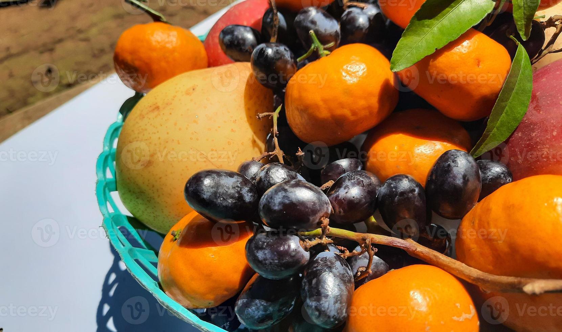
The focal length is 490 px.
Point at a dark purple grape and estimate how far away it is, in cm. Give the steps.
Pixel: (327, 290)
Endpoints: (326, 327), (328, 251)
Size in the image = √((328 − 326)² + (327 − 251)²) = 76 px
Real size ≈ 3.0 cm
Depth = focal length × real size / size in the image = 490 × 3.0 / 76 = 19.3 cm
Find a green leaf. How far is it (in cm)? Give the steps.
Pixel: (509, 104)
Endpoints: (475, 157), (527, 55)
Size in the image = √((527 − 475)² + (157 − 55)²) = 114 px
Real size ≈ 5.1 cm
Depth = focal length × real size / size in the image = 490 × 5.1 / 114 = 21.9 cm
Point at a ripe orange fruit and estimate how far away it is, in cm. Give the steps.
Pixel: (341, 94)
Endpoints: (289, 122), (389, 67)
Size in the image = √((389 − 289)² + (122 − 67)²) = 114 px
Real size ≈ 5.4 cm
Depth = focal length × real size / size in the image = 490 × 5.4 / 114 = 23.2 cm
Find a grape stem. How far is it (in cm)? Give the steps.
Pixel: (275, 136)
Endpoints: (272, 156), (280, 104)
Size in the image = √((280 − 272)² + (156 − 104)²) = 53 px
Real size ≈ 2.6 cm
Depth = focal length × real size / size in the image = 490 × 2.6 / 53 = 24.0 cm
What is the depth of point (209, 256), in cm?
20.8
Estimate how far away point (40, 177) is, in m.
0.372
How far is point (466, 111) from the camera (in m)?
0.225
